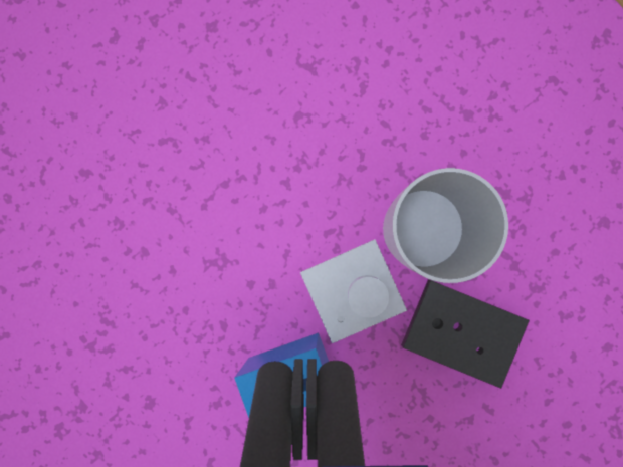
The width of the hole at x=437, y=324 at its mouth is 1 cm.
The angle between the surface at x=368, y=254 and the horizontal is 0 deg.
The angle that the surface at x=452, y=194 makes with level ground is 87 deg.
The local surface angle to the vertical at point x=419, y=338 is 90 deg.
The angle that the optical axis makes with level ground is 87 deg.
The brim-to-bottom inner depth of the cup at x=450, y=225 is 9 cm.
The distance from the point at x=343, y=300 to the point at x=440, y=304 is 8 cm.
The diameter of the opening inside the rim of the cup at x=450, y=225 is 7 cm.
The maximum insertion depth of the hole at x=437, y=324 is 1 cm.
